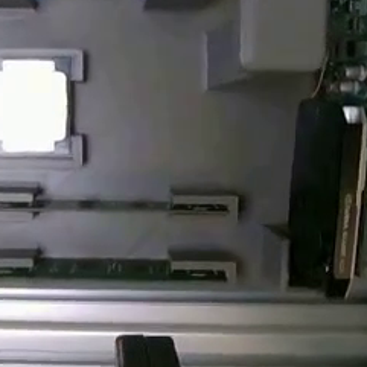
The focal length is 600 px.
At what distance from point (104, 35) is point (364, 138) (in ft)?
0.488

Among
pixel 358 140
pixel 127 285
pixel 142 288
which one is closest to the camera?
pixel 358 140

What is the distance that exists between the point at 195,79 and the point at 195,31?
27mm

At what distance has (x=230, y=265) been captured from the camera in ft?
1.088

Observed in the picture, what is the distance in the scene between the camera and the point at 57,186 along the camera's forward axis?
33.8 centimetres

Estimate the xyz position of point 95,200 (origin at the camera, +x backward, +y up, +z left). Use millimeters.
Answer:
(-341, -10, 51)

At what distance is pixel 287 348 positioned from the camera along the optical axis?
371mm

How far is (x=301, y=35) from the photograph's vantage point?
0.681 feet

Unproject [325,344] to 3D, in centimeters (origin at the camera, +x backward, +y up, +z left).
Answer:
(-37.3, -9.6, -8.3)

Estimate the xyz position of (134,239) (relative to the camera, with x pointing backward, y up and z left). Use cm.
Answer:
(-34.6, -3.2, 2.9)

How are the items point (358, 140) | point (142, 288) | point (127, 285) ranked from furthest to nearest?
1. point (142, 288)
2. point (127, 285)
3. point (358, 140)

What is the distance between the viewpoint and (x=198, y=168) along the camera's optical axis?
346mm

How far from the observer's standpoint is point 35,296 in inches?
13.92

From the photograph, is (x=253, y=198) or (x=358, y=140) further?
(x=253, y=198)

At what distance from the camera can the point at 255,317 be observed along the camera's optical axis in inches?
14.42

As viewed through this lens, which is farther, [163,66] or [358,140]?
[163,66]

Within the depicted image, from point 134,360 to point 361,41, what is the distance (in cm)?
19.6

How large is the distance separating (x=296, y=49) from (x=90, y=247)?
0.183 metres

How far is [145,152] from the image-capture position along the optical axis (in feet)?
1.121

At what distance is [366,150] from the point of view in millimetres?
279

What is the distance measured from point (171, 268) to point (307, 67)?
155 mm

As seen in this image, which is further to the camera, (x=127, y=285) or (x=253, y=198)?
(x=253, y=198)
